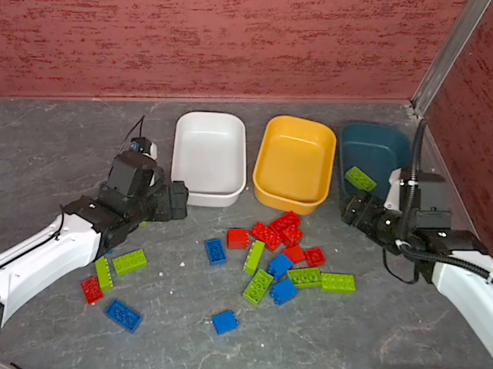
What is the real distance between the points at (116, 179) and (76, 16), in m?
0.54
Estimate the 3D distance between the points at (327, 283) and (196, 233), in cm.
28.3
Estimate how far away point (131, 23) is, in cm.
107.6
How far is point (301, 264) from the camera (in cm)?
94.2
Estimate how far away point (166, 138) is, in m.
1.16
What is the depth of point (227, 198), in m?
0.97
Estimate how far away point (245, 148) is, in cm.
105.4
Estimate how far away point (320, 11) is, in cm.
105.0
